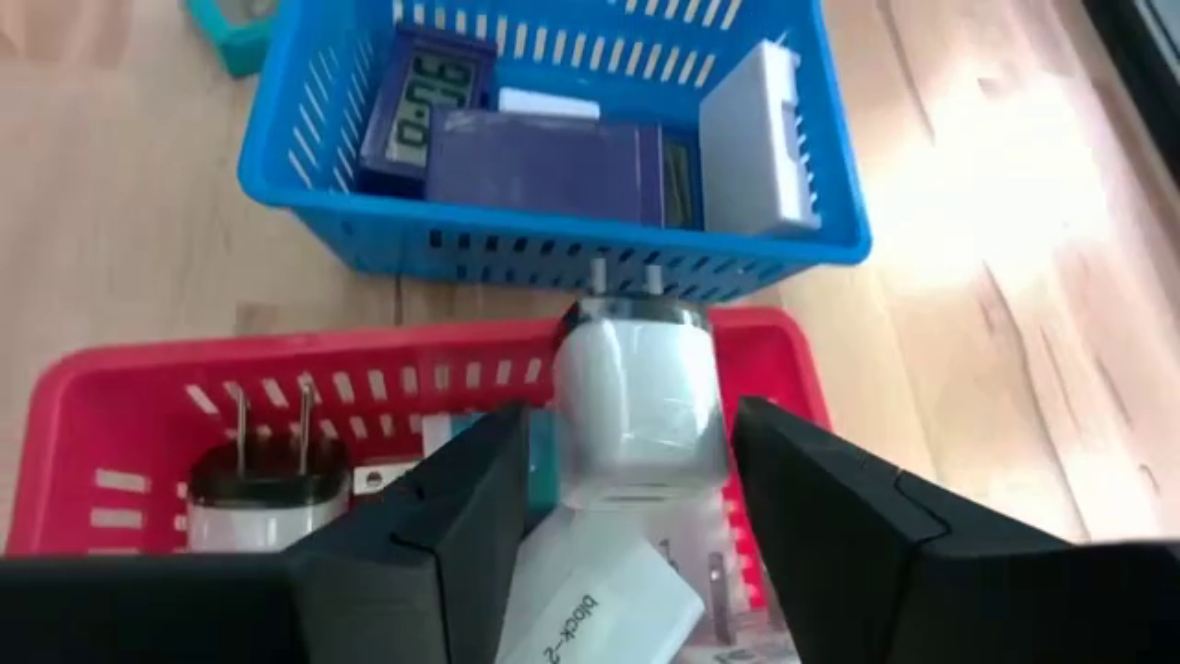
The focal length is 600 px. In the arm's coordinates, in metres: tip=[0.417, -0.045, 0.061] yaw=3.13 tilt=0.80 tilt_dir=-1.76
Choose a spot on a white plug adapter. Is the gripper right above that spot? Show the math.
White plug adapter: at (635, 406)
Where the gripper would land: (644, 429)
Gap right in the picture ≈ -0.004 m
Gap up in the picture ≈ 0.001 m
Picture right, in the arm's axes = (cos(yaw), sin(yaw)) = (cos(3.13), sin(3.13)) = (-1.000, 0.012)
Picture up, in the arm's axes = (-sin(yaw), cos(yaw)) = (-0.012, -1.000)
Move = gap right × picture right + gap up × picture up = -0.004 × (-1.000, 0.012) + 0.001 × (-0.012, -1.000) = (0.004, -0.001) m
Goal = tip + move = (0.417, -0.045) + (0.004, -0.001) = (0.421, -0.046) m
Distance to move = √(0.004² + (-0.001)²) = 0.004 m
Lined up (within 0.02 m)? 0.004 < 0.02, so yes
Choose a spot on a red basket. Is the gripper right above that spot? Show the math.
Red basket: at (111, 399)
Where the gripper would land: (644, 429)
Gap right in the picture ≈ -0.102 m
Gap up in the picture ≈ 0.007 m
Picture right, in the arm's axes = (cos(yaw), sin(yaw)) = (cos(3.13), sin(3.13)) = (-1.000, 0.012)
Picture up, in the arm's axes = (-sin(yaw), cos(yaw)) = (-0.012, -1.000)
Move = gap right × picture right + gap up × picture up = -0.102 × (-1.000, 0.012) + 0.007 × (-0.012, -1.000) = (0.102, -0.008) m
Goal = tip + move = (0.417, -0.045) + (0.102, -0.008) = (0.519, -0.053) m
Distance to move = √(0.102² + (-0.008)²) = 0.102 m
Lined up (within 0.02 m)? 0.102 ≥ 0.02, so no
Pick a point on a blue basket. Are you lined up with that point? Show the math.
Blue basket: at (552, 240)
Where the gripper would land: (644, 429)
Gap right in the picture ≈ -0.016 m
Gap up in the picture ≈ 0.051 m
Picture right, in the arm's axes = (cos(yaw), sin(yaw)) = (cos(3.13), sin(3.13)) = (-1.000, 0.012)
Picture up, in the arm's axes = (-sin(yaw), cos(yaw)) = (-0.012, -1.000)
Move = gap right × picture right + gap up × picture up = -0.016 × (-1.000, 0.012) + 0.051 × (-0.012, -1.000) = (0.015, -0.051) m
Goal = tip + move = (0.417, -0.045) + (0.015, -0.051) = (0.432, -0.096) m
Distance to move = √(0.015² + (-0.051)²) = 0.053 m
Lined up (within 0.02 m)? 0.053 ≥ 0.02, so no
